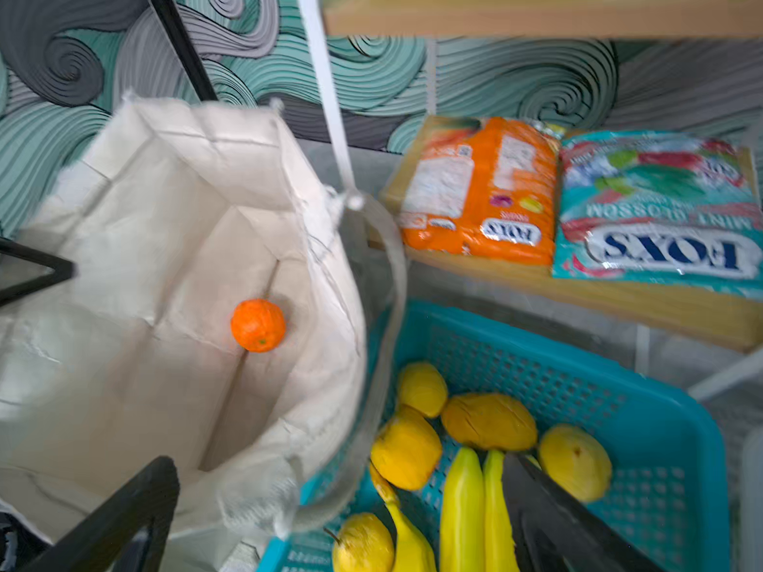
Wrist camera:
Against the round orange toy fruit located at (256, 324), is the orange packet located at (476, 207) farther from or nearer to the camera? Reply farther or closer.
closer

are your jaws right of the bag located at (104, 375)?
yes

Consider the teal basket located at (665, 502). Is the bag located at (104, 375) to its right or its left in the image?
left

Which side of the orange packet is the teal basket located at (665, 502) on in the image, left or right?
right

The teal basket located at (665, 502) is fixed in place; which horizontal direction should the round orange toy fruit located at (256, 324) be shifted to reach it?
right

Assuming the teal basket located at (665, 502) stays put, should the round orange toy fruit located at (256, 324) be carried down or up in the picture to reach it?
down

If the robot picked up the round orange toy fruit located at (256, 324) and set it down at the teal basket located at (665, 502), would the object move farther from the camera or closer to the camera?
closer

